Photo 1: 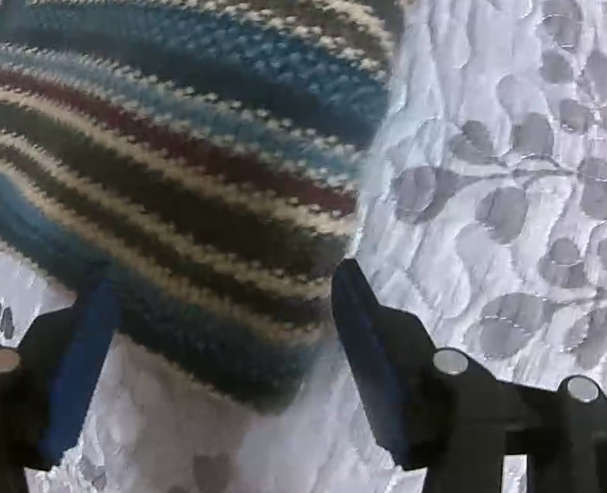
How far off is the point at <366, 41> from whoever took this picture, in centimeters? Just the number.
14.6

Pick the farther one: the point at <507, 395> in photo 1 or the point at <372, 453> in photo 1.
point at <372, 453> in photo 1

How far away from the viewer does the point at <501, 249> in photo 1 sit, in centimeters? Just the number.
17.4

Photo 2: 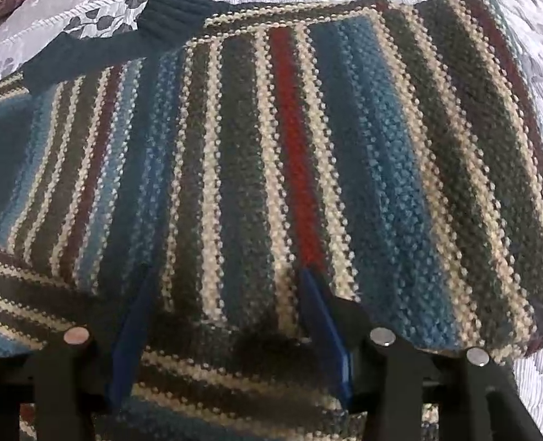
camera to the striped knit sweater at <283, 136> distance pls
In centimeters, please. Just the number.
14.6

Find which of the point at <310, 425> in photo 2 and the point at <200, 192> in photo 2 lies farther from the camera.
point at <200, 192> in photo 2

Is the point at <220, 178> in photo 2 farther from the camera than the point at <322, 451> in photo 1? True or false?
false

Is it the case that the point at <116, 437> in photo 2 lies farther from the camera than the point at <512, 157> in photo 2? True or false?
true

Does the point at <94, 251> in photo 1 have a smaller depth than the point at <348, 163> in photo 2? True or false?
false

